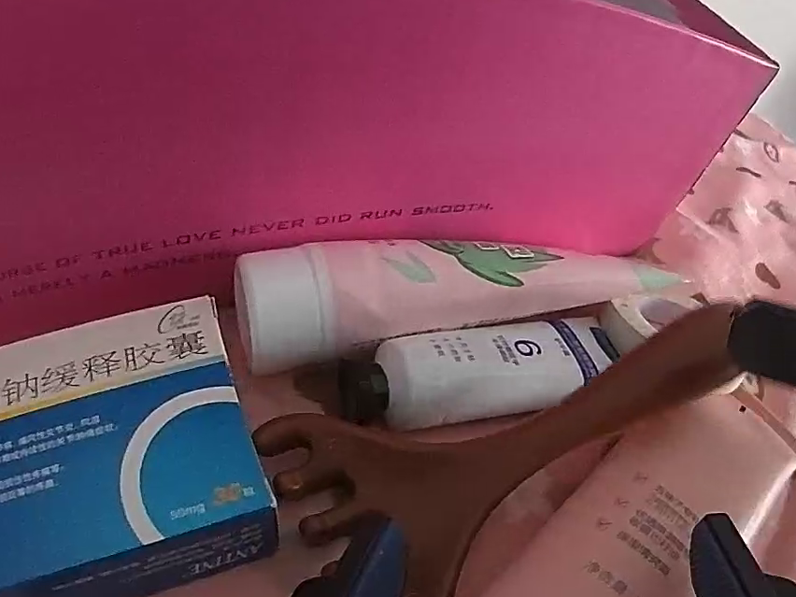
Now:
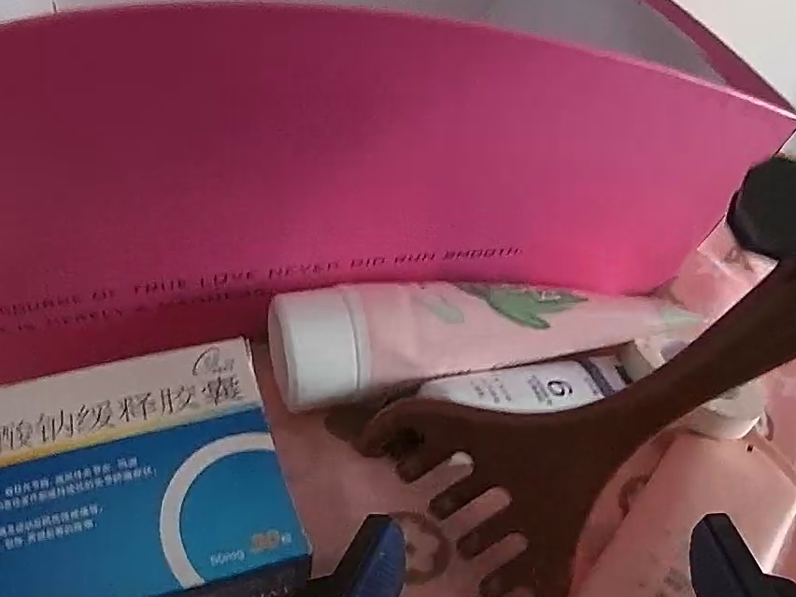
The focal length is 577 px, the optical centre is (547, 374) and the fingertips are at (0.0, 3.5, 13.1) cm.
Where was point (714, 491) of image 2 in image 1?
[700, 442]
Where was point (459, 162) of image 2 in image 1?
[428, 116]
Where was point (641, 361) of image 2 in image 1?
[618, 320]
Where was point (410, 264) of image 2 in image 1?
[378, 221]
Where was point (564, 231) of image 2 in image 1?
[539, 188]
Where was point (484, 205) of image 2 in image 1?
[454, 161]
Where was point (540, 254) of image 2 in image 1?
[513, 211]
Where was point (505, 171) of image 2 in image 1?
[476, 126]
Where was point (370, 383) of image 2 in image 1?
[334, 341]
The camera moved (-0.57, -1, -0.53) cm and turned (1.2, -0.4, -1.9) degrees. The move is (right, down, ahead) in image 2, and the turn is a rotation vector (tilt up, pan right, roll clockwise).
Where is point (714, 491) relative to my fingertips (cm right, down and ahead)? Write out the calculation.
Match in image 1: (700, 442)
Lens distortion: too large to triangulate
Depth ≈ 17.4 cm
Right of the camera ≈ 5.3 cm
Down from the camera ≈ 3.7 cm
From the fingertips = (right, down, depth) − fingertips = (5.3, 3.7, 17.4) − (0.0, 3.5, 13.1) = (5.3, 0.2, 4.3) cm
Between the fingers? no
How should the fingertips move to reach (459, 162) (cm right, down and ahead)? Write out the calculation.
Match in image 1: (428, 116)
Lens distortion: too large to triangulate
Depth ≈ 13.7 cm
Right of the camera ≈ -2.2 cm
Down from the camera ≈ -5.3 cm
From the fingertips = (right, down, depth) − fingertips = (-2.2, -5.3, 13.7) − (0.0, 3.5, 13.1) = (-2.2, -8.8, 0.6) cm
Between the fingers? no
